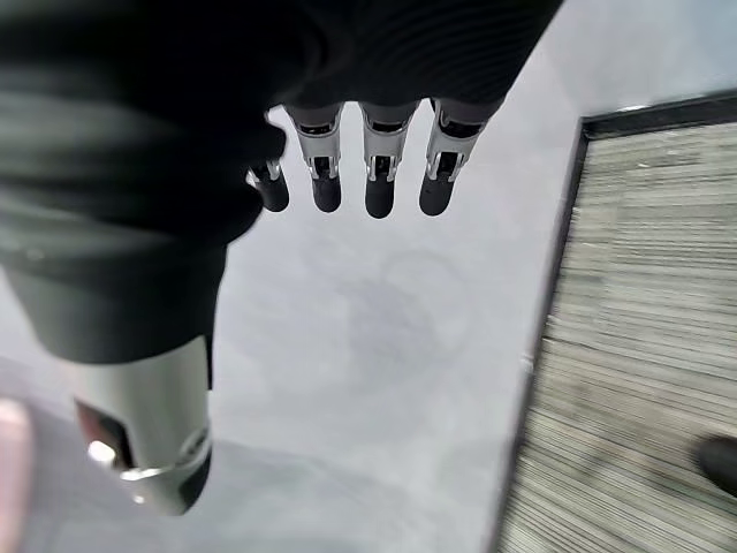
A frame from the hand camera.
distance camera to the spot at pixel (114, 482) - 24.5 centimeters.
the spot at pixel (557, 493) depth - 60.0 centimeters.
the spot at pixel (577, 211) depth from viewpoint - 71.8 centimeters.
the spot at pixel (682, 271) camera range - 58.6 centimeters.
the spot at pixel (635, 175) to the spot at pixel (425, 292) depth separation - 25.1 centimeters.
the spot at pixel (306, 349) distance from lens - 33.5 centimeters.
